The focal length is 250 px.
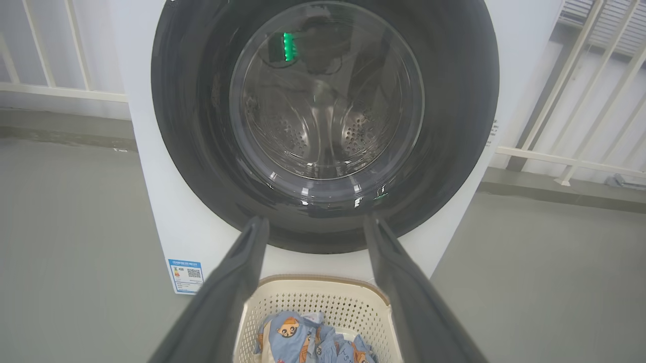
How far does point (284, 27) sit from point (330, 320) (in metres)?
0.576

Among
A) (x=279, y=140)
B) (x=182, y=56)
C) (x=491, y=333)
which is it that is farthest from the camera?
(x=491, y=333)

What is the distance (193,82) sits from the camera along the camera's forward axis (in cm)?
33.2

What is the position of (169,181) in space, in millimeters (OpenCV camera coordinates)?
(-265, -24, 425)

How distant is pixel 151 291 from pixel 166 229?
23.4cm

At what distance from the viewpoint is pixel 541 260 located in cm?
90.9

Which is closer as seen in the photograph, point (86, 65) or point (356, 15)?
point (356, 15)

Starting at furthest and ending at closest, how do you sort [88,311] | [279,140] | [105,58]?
[105,58] → [88,311] → [279,140]

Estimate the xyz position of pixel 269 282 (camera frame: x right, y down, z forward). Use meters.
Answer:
(-0.109, 0.179, 0.511)

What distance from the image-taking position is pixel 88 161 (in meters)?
1.079

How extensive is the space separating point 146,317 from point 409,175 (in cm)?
63.0

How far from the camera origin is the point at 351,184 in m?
0.468

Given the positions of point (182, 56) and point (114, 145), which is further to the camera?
point (114, 145)

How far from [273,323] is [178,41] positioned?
508 mm

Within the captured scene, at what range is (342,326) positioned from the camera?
1.890 feet

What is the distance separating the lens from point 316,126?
43.2cm

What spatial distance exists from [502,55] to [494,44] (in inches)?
2.36

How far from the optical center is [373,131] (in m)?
0.432

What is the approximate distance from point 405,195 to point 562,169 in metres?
1.597

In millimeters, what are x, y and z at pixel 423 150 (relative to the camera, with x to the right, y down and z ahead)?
(162, -72, 398)

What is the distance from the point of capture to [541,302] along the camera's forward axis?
73.1 cm

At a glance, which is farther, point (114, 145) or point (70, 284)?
point (114, 145)

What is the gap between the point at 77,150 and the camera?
1149mm
